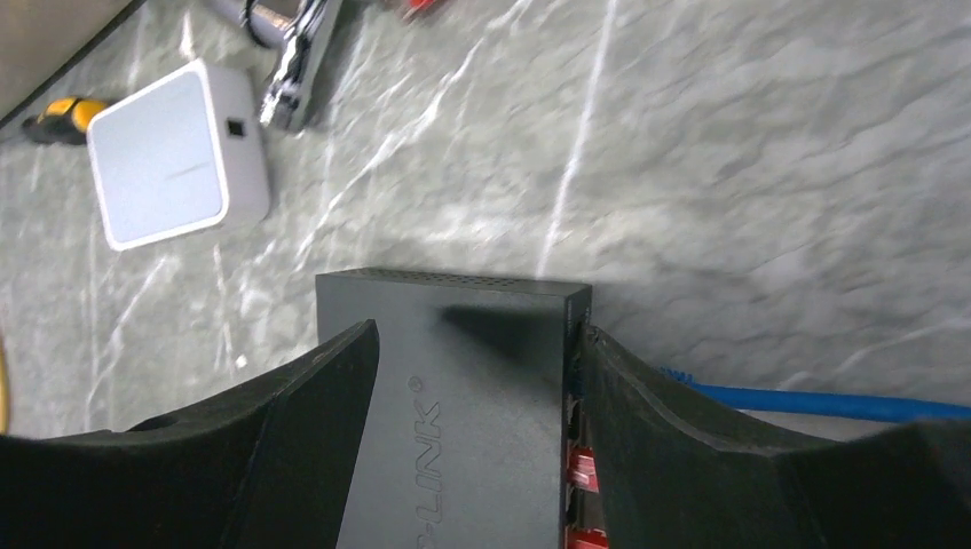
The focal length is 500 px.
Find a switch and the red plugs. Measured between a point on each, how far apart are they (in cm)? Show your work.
Switch: pixel (458, 400), depth ≈ 15.9 cm
Red plugs: pixel (582, 469), depth ≈ 15.5 cm
Gap across the image ≈ 4.4 cm
Depth gap = 15.9 - 15.5 = 0.4 cm
Distance = √(gap across the image² + depth gap²) = √(4.4² + 0.4²) = 4.4 cm
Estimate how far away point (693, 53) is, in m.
0.142
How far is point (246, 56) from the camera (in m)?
0.227
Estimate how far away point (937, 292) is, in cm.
12.3
